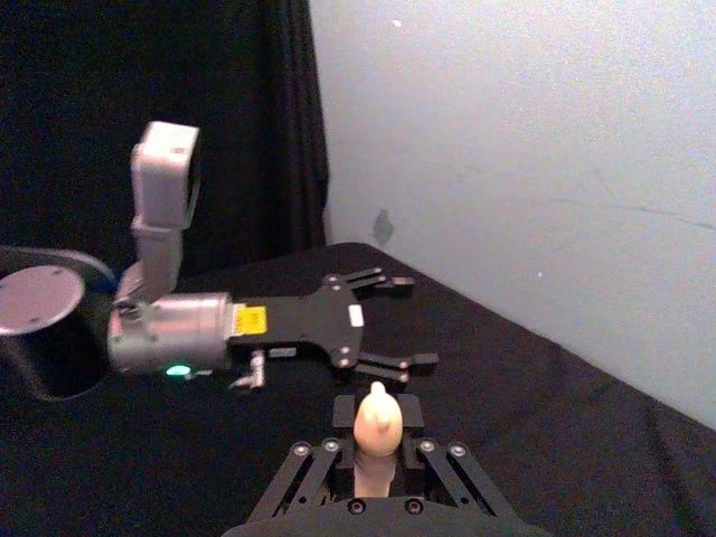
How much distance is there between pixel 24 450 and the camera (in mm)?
393

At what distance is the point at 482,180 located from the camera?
0.562 m

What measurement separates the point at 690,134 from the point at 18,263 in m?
0.509

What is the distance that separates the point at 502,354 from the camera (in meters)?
0.501

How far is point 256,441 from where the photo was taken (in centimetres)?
39.7

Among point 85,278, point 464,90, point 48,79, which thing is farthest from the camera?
point 48,79

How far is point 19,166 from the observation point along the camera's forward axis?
2.325ft

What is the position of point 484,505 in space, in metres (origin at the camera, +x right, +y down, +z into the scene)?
(0.034, 0.062, 0.114)

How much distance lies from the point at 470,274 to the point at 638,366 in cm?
23.8

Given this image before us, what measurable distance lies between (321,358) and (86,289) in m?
0.163

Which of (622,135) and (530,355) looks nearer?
(622,135)

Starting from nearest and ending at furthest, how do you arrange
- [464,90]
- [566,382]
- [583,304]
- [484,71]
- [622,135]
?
1. [622,135]
2. [566,382]
3. [583,304]
4. [484,71]
5. [464,90]

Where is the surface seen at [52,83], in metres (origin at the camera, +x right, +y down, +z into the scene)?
(-0.484, -0.296, 0.694)

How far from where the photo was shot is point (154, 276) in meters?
0.260

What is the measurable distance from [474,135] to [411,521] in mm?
532

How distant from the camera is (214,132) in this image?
33.01 inches

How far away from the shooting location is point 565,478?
0.348m

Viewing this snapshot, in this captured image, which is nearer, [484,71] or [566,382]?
[566,382]

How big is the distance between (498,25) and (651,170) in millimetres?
234

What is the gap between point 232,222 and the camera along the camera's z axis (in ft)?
2.989

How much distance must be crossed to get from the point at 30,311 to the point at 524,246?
0.482 m

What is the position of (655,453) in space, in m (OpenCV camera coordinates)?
(0.249, 0.154, 0.363)

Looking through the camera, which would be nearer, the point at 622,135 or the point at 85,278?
the point at 85,278
